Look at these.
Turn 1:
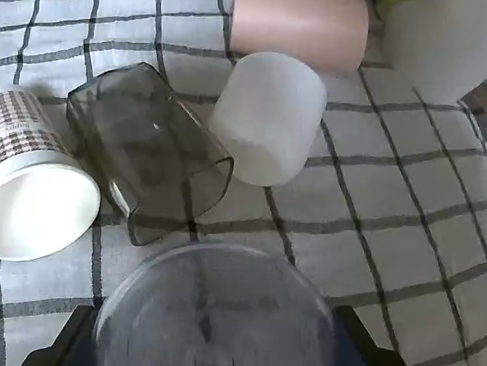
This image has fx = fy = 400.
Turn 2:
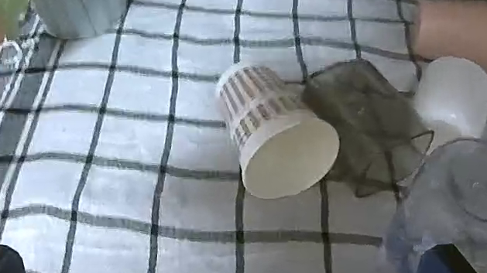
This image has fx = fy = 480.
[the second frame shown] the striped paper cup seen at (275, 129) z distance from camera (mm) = 304
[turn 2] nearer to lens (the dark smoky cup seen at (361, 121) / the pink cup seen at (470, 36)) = dark smoky cup
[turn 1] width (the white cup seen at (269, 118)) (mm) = 62
